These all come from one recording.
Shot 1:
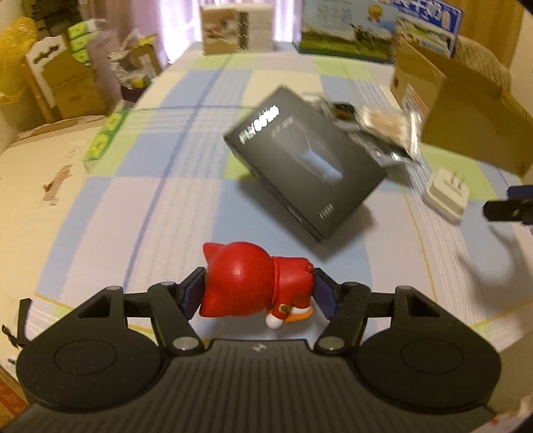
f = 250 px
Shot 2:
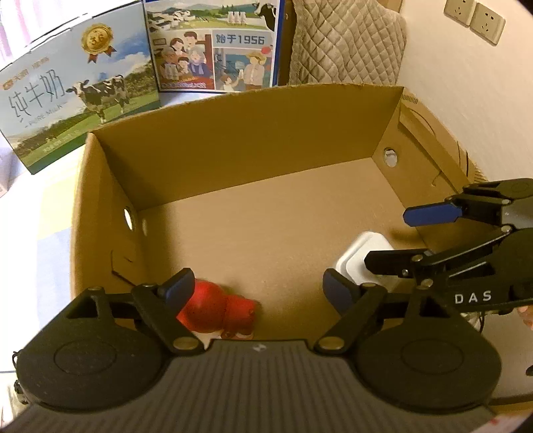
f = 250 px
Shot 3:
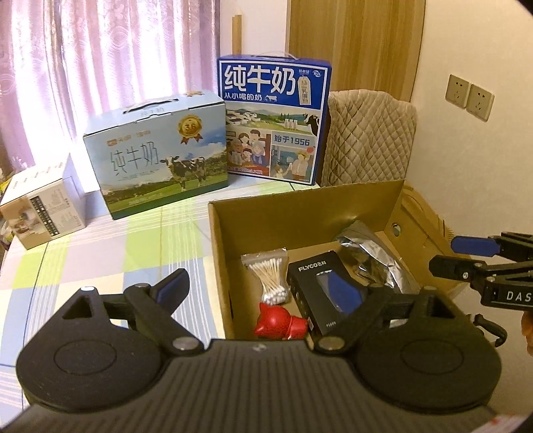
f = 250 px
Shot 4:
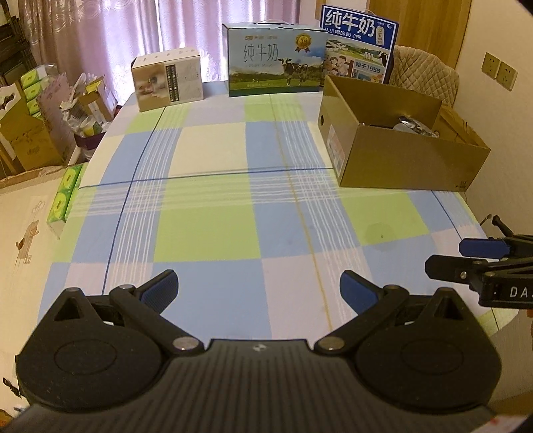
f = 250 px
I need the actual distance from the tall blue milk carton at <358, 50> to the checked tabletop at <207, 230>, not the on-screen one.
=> around 65.9 cm
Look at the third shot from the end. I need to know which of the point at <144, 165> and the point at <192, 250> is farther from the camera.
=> the point at <192, 250>
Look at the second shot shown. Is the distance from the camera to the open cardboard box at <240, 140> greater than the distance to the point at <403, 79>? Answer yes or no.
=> no
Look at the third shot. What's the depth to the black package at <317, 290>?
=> around 32.3 cm
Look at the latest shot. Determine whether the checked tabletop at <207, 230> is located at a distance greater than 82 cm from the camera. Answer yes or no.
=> no
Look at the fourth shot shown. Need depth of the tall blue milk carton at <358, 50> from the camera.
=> around 57.6 cm
